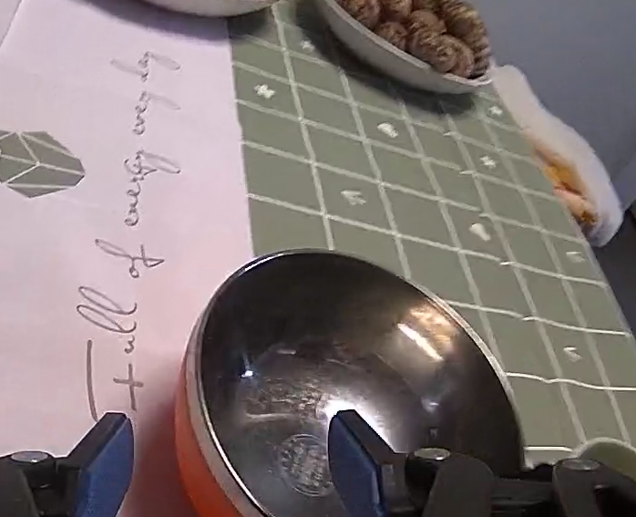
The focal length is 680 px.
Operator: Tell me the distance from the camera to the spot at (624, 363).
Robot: 452mm
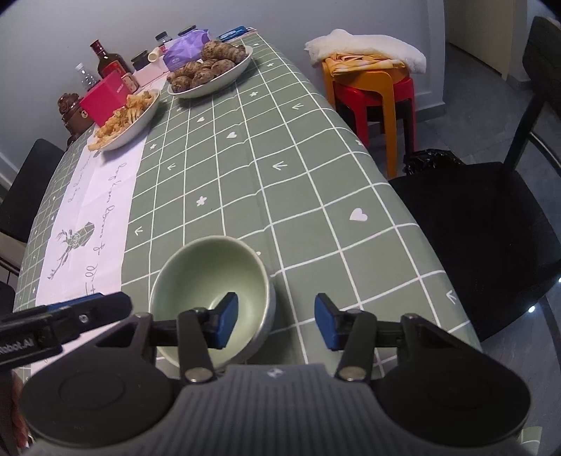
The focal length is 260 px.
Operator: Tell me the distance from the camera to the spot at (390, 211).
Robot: 214mm
